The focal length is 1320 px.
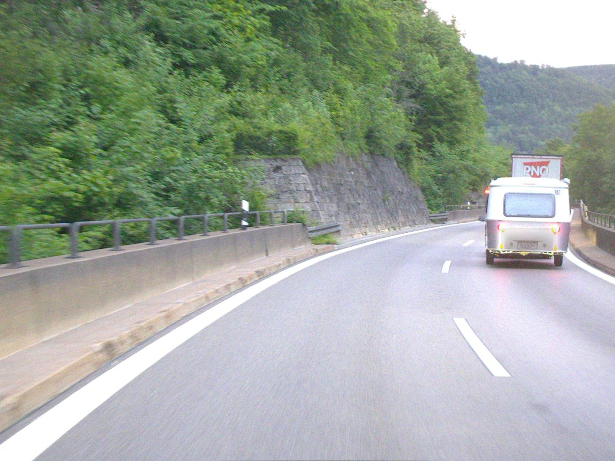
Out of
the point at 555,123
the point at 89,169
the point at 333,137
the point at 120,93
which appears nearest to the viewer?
the point at 89,169

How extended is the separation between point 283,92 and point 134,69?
10460 mm

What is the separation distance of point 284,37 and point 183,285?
131 feet

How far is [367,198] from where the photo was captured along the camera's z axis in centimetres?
5734

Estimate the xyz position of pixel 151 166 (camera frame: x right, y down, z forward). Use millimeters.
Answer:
(-3831, -1575, 32392)

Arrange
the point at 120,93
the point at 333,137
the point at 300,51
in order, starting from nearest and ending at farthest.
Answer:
the point at 120,93 < the point at 333,137 < the point at 300,51

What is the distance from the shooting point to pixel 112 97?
124 feet

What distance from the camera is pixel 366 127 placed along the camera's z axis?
62.3 meters

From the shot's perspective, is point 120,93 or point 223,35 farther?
point 223,35

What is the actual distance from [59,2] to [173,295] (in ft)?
88.8

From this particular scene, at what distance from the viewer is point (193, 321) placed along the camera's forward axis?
16.7 m

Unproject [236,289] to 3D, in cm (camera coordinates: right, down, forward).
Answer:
(-115, 96, 2135)

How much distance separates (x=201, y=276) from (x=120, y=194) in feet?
31.6

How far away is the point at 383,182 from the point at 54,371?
176ft

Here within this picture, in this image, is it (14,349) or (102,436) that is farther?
(14,349)

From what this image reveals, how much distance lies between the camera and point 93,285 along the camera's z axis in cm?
1452

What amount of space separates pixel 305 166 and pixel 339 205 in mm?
3413

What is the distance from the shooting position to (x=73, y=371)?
10588 mm

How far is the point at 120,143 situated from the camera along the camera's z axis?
35.4 metres

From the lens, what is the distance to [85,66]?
38883 mm

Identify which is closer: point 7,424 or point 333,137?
point 7,424

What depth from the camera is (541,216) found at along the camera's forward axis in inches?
1234

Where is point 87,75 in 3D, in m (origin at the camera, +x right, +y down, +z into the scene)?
(-6.53, -4.56, 39.18)
